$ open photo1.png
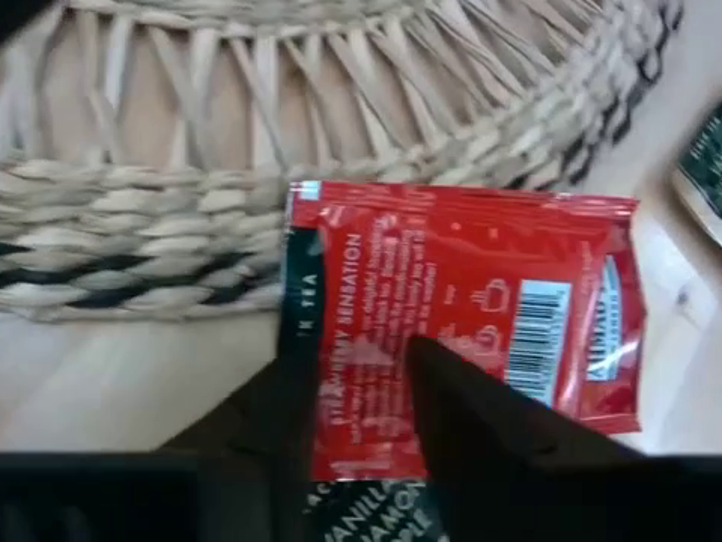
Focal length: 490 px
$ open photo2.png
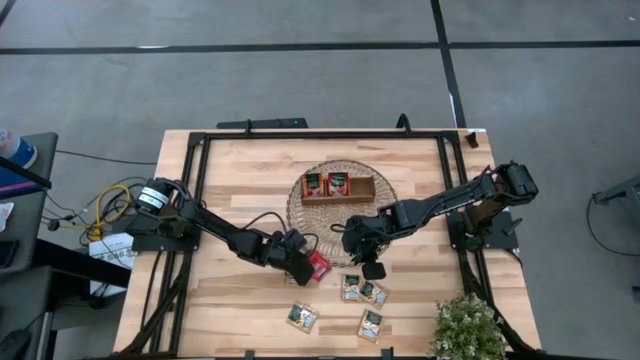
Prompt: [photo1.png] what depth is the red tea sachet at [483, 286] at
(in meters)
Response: The camera is separated from the red tea sachet at [483, 286] by 0.116 m.

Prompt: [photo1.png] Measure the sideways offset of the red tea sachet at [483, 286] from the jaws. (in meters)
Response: The lateral move that lines the hand up with the red tea sachet at [483, 286] is 0.029 m right.

